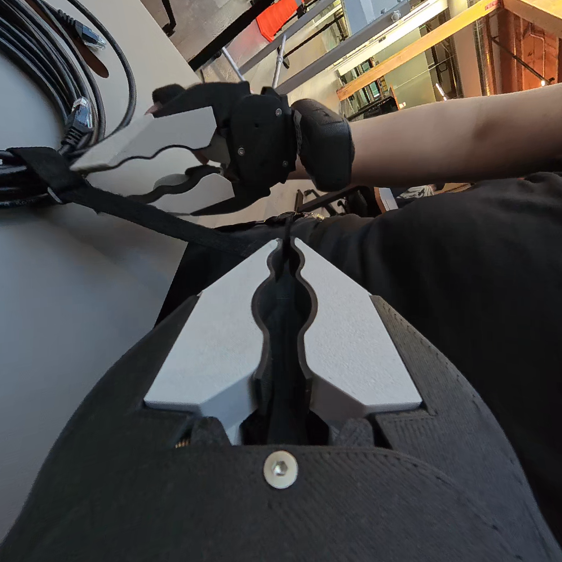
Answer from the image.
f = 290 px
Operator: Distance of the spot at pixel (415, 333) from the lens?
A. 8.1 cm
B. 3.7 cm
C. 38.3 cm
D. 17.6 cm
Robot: A
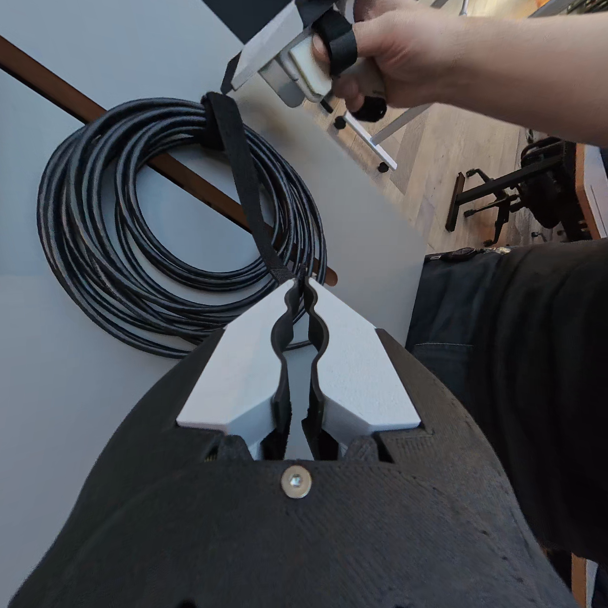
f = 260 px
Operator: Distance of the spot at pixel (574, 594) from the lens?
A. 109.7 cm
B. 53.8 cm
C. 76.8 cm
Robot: C
